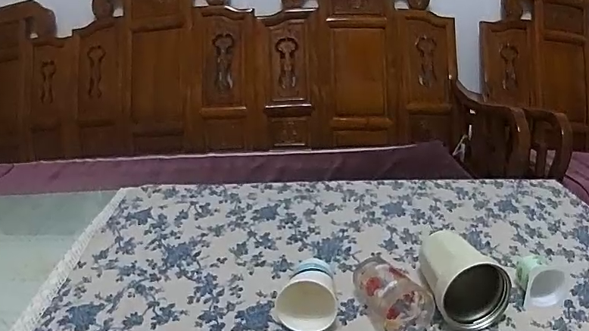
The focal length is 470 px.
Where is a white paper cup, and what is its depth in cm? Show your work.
Position in the image: (307, 303)
Opposite edges: (287, 281), (335, 315)
Apparent size = √((335 - 287)² + (315 - 281)²) = 59 px
Actual size ≈ 6.7 cm
Distance = focal length × actual size / apparent size = 470 × 6.7 / 59 = 53.4 cm
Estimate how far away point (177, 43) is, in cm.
152.3
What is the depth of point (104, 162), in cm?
150.0
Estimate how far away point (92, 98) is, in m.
1.56
